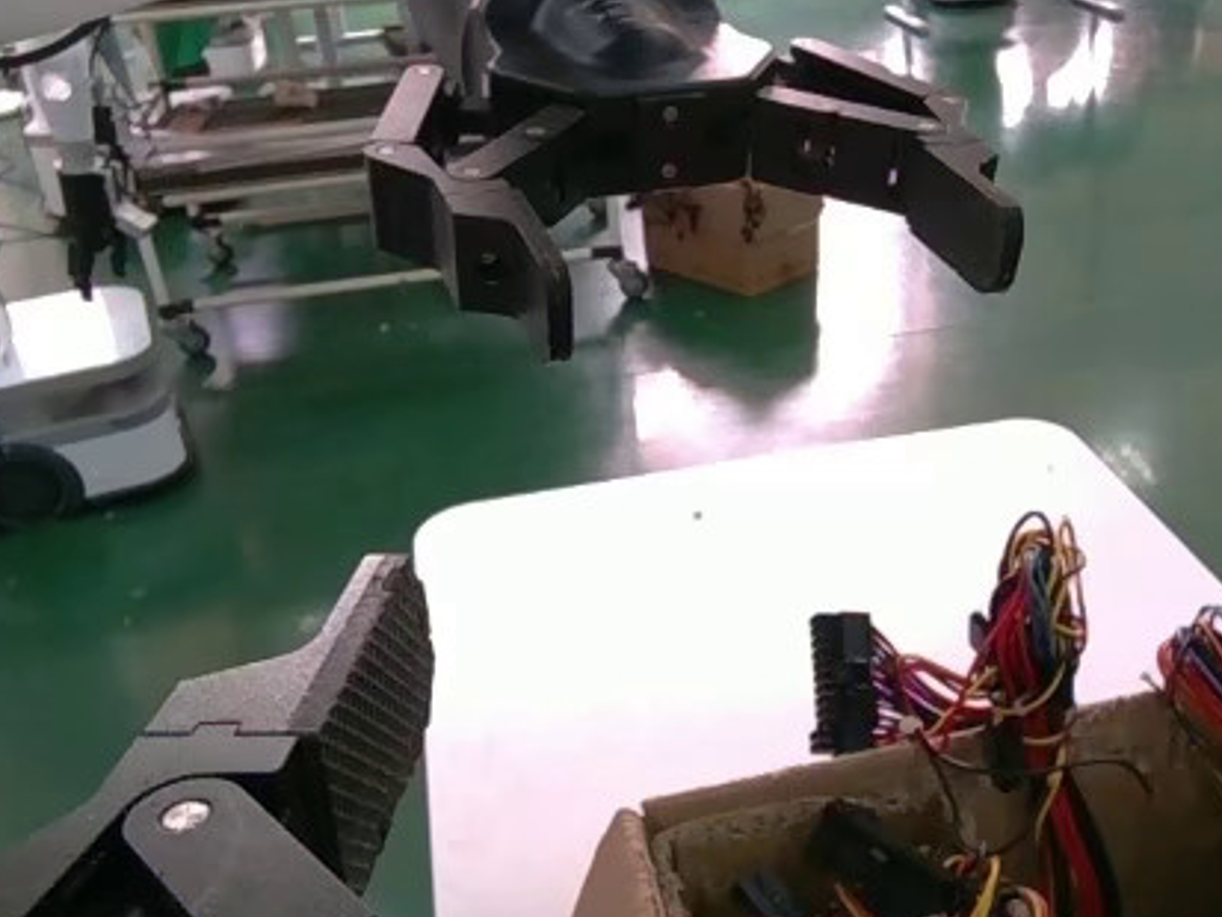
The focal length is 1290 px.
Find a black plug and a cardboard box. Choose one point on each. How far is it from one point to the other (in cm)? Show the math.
Black plug: pixel (838, 628), depth ≈ 45.1 cm
Cardboard box: pixel (735, 229), depth ≈ 310.3 cm
Difference across the image ≈ 74.5 cm
Depth difference = 310.3 - 45.1 = 265.2 cm
Total distance = √(difference across the image² + depth difference²) = √(74.5² + 265.2²) = 275.5 cm
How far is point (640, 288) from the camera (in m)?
3.252
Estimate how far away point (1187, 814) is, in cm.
45.0
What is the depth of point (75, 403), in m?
2.365
